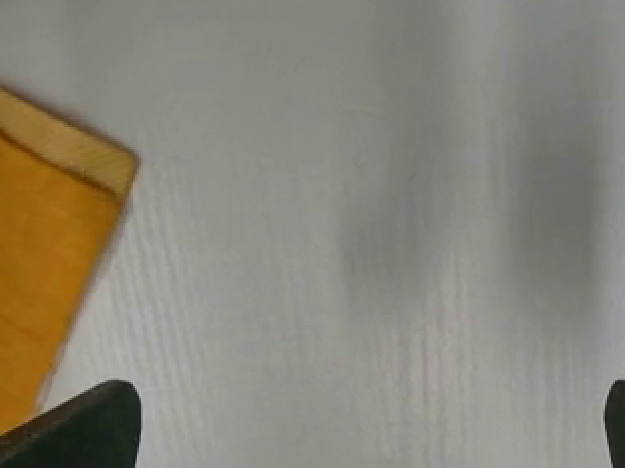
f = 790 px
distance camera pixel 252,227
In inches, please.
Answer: 9.6
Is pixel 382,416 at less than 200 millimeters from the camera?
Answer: no
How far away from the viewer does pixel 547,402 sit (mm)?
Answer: 228
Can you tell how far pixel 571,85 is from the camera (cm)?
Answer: 21.3
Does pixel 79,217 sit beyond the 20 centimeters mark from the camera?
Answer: yes
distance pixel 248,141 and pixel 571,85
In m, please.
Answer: 0.095
